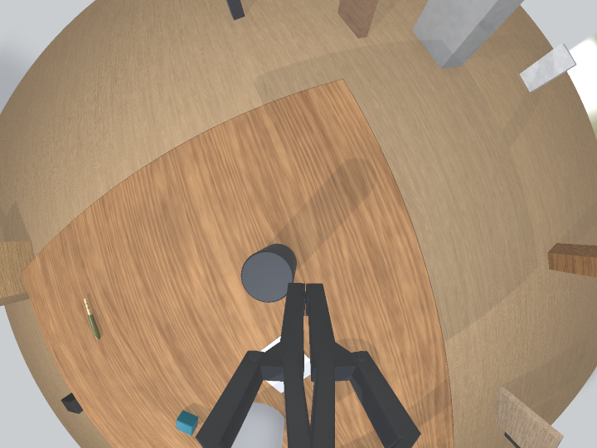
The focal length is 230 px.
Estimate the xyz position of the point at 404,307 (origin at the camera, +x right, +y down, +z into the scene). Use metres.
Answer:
(0.126, 0.099, 0.246)

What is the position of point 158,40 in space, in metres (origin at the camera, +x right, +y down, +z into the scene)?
(-1.107, -1.456, 1.199)

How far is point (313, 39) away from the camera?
1168 mm

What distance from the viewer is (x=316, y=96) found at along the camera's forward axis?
25.2 centimetres

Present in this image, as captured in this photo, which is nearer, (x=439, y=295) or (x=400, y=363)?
(x=400, y=363)

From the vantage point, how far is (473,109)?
1.14 metres

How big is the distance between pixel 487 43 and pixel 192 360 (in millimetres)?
2737

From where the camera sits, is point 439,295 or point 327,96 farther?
point 439,295

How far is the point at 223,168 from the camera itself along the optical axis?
9.97 inches

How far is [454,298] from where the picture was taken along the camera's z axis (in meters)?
1.13

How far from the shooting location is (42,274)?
26.2 cm

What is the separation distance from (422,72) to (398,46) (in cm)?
25.4

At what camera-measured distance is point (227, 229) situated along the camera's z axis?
9.93 inches

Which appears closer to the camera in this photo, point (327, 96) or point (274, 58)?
point (327, 96)

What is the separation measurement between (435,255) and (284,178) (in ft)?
3.94

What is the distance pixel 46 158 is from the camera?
4.005ft

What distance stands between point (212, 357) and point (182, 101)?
145.1 centimetres
